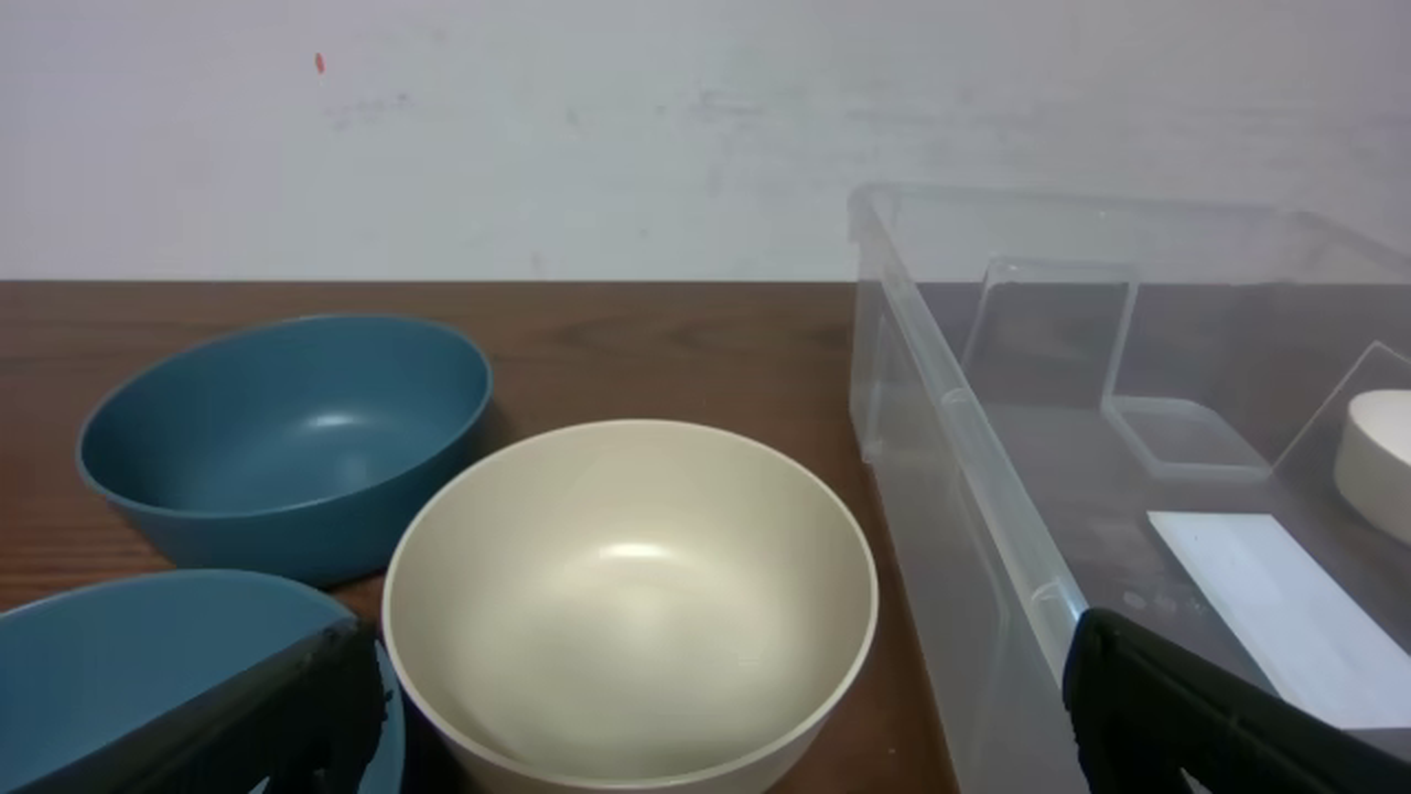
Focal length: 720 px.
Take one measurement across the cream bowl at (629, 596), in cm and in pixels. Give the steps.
Real span ≈ 16.1 cm
Edges: (382, 606), (878, 606)
Apparent span = 878 − 382 = 496 px
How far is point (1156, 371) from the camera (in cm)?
46.3
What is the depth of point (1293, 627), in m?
0.323
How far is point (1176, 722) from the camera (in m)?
0.074
